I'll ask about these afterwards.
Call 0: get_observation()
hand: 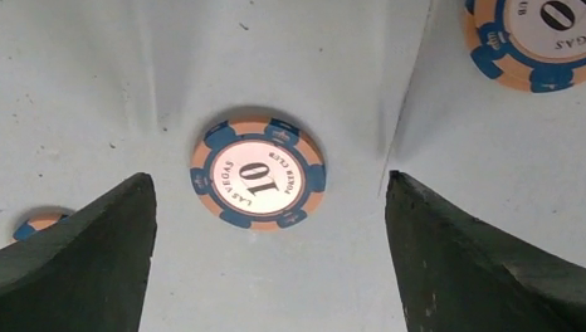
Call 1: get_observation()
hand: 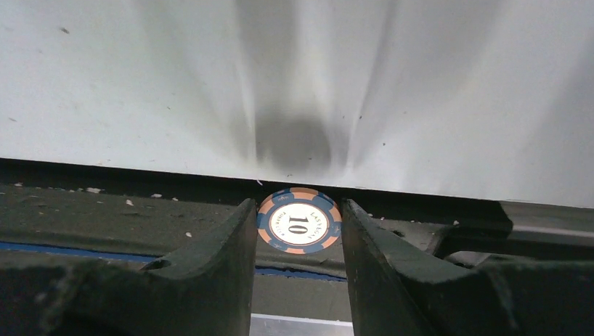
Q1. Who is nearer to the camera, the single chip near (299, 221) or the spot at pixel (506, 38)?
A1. The spot at pixel (506, 38).

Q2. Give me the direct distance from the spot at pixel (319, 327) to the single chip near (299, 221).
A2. 15.6 centimeters.

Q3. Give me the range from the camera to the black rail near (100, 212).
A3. 18.9 centimeters.

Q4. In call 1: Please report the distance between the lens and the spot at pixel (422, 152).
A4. 14.5 centimeters.

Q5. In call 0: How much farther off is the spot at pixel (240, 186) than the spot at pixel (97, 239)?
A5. 6.7 centimeters.

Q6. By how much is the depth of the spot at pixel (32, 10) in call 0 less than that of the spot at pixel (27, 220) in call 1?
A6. 6.3 centimeters.

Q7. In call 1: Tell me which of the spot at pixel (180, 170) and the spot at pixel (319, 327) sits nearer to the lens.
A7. The spot at pixel (180, 170).

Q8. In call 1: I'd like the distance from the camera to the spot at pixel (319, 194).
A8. 13.7 centimeters.

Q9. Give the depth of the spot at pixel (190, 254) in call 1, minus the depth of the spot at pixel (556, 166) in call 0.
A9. -7.8 centimeters.

